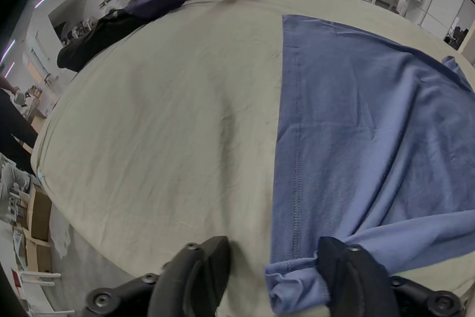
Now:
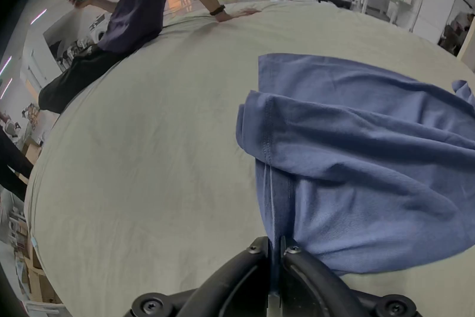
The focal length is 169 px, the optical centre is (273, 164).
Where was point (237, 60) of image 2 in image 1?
[265, 19]
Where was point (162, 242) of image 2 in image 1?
[210, 104]
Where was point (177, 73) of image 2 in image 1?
[214, 25]
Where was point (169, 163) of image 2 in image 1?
[218, 65]
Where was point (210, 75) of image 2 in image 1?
[244, 26]
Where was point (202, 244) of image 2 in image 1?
[247, 101]
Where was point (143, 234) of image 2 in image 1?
[192, 103]
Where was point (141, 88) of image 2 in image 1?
[180, 34]
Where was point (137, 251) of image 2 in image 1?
[182, 116]
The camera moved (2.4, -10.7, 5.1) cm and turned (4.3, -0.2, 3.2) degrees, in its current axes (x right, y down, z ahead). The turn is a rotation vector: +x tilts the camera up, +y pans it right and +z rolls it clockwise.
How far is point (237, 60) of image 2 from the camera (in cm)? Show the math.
In image 1: (265, 19)
Lens distortion: too large to triangulate
Depth ≈ 23.1 cm
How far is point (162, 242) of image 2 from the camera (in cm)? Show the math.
In image 1: (210, 104)
Lens distortion: too large to triangulate
Depth ≈ 10.8 cm
